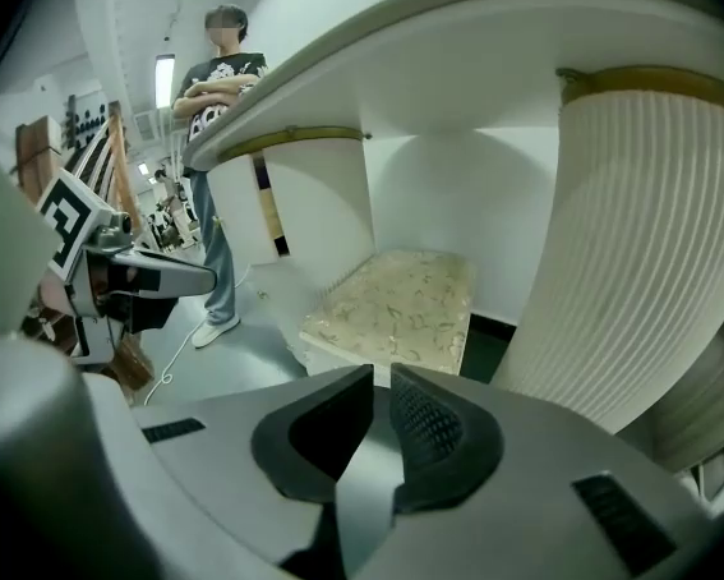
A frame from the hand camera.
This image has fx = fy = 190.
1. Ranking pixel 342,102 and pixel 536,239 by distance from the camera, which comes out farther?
pixel 536,239
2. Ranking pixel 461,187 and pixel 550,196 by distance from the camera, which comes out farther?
pixel 461,187
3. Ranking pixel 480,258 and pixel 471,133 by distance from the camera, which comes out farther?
pixel 480,258
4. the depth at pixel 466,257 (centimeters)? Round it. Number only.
59
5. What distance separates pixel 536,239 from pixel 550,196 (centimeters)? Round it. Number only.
13
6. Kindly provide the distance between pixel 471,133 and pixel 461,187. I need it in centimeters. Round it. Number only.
16
